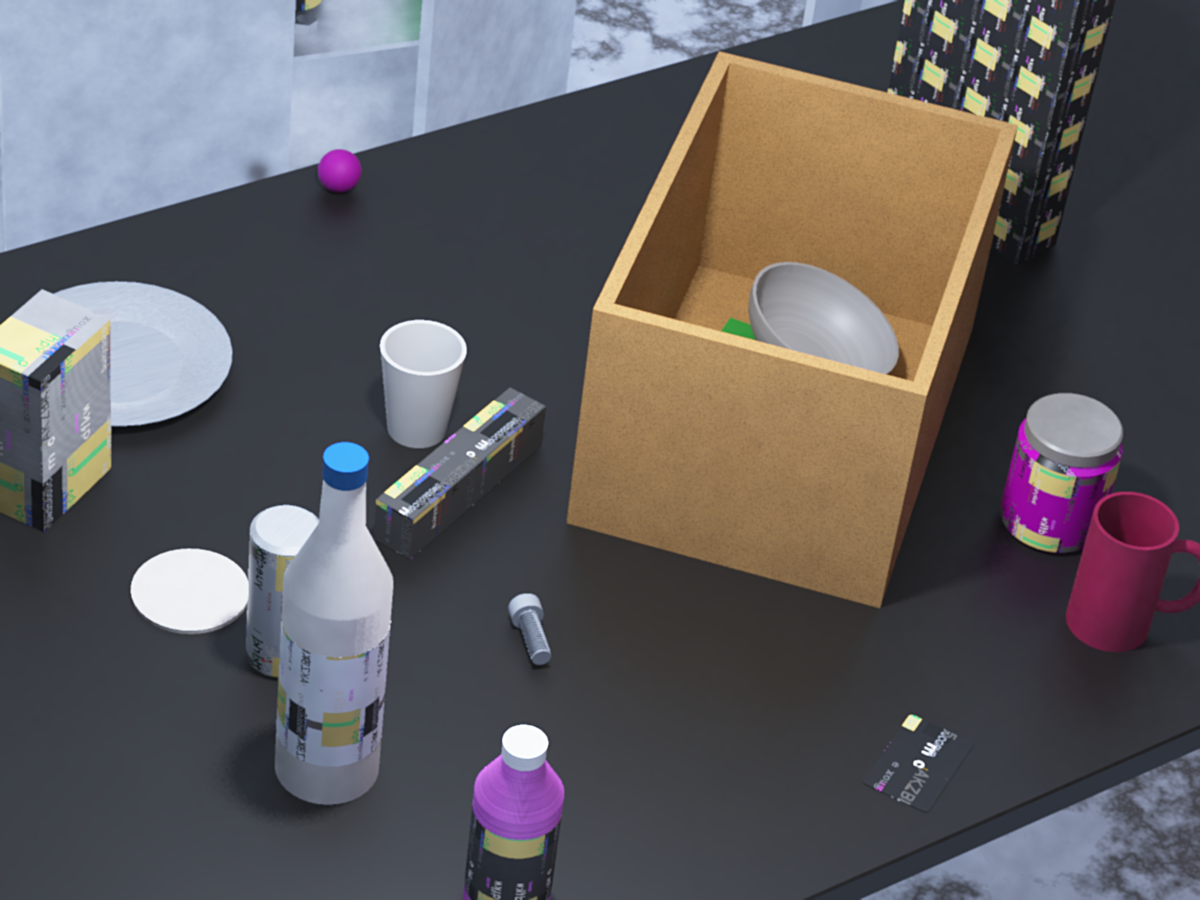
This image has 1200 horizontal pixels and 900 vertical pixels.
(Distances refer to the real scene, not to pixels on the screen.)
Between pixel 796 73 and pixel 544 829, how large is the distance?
2.614ft

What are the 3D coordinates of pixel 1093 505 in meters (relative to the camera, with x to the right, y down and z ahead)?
(0.396, 0.045, 2.524)

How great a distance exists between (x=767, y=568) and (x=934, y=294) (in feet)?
1.223

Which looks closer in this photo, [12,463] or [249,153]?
[12,463]

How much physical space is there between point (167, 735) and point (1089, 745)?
69.6cm

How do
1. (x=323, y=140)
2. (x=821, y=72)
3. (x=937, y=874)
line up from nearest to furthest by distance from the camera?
(x=821, y=72) → (x=937, y=874) → (x=323, y=140)

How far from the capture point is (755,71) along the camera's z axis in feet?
8.702

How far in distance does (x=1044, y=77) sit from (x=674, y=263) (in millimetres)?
372

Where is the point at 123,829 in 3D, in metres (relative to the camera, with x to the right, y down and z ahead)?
(-0.339, 0.270, 2.235)

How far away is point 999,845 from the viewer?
135.52 inches

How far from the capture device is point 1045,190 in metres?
2.806

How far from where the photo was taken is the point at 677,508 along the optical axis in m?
2.483

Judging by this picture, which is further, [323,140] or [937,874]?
[323,140]

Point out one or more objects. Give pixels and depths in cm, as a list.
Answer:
- box (53, 407): 239.1 cm

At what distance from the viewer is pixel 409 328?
256.2 centimetres

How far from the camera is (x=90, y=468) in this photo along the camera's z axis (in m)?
2.488

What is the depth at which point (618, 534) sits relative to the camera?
2518 millimetres

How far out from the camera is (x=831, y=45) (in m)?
3.091
